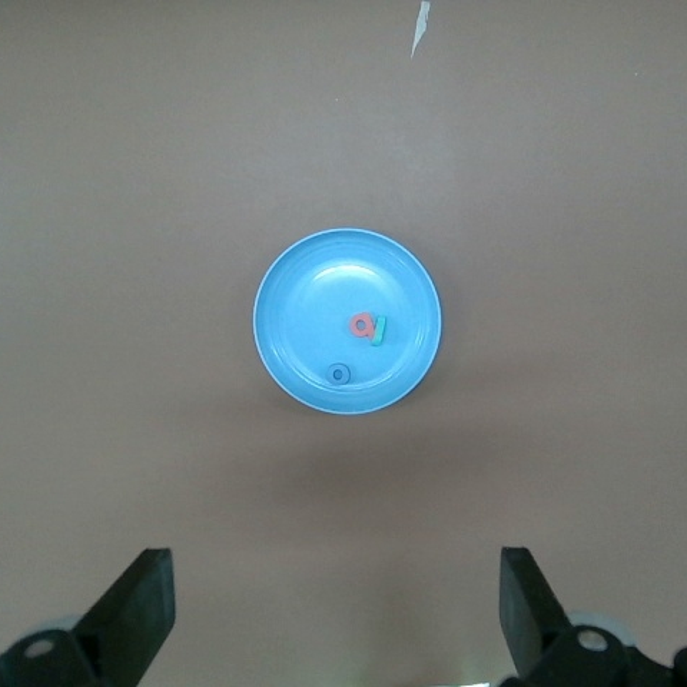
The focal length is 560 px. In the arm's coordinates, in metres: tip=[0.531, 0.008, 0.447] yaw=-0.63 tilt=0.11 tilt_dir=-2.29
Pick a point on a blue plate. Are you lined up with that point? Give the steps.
Blue plate: pixel (348, 315)
Spot straight below the gripper: (367, 325)
Gap right in the picture ≈ -0.020 m
Gap up in the picture ≈ 0.011 m
Picture right, in the arm's axes = (cos(yaw), sin(yaw)) = (cos(-0.63), sin(-0.63)) = (0.808, -0.589)
Picture up, in the arm's axes = (-sin(yaw), cos(yaw)) = (0.589, 0.808)
Move = gap right × picture right + gap up × picture up = -0.020 × (0.808, -0.589) + 0.011 × (0.589, 0.808) = (-0.010, 0.021) m
Goal = tip + move = (0.531, 0.008) + (-0.010, 0.021) = (0.521, 0.029) m
Length of the move = √((-0.010)² + 0.021²) = 0.023 m
Lined up (within 0.02 m)? 0.023 ≥ 0.02, so no
